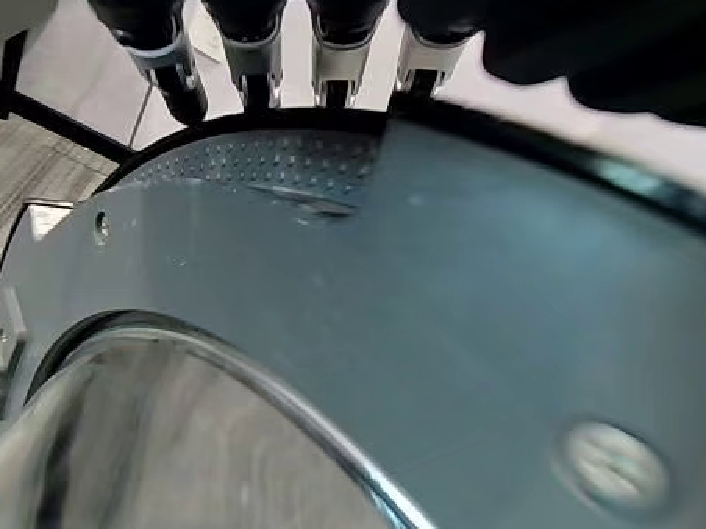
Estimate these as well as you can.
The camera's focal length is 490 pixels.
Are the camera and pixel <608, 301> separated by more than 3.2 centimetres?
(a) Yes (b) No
(a) Yes
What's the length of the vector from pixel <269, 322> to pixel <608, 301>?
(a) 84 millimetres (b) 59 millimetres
(b) 59 millimetres
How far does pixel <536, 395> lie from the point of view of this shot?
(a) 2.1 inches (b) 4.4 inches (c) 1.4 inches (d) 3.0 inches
(d) 3.0 inches
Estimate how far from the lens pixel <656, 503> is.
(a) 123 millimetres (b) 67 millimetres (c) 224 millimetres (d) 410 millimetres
(b) 67 millimetres
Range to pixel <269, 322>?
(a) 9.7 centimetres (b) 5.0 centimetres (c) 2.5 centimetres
(a) 9.7 centimetres
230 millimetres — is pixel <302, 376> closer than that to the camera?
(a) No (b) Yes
(b) Yes
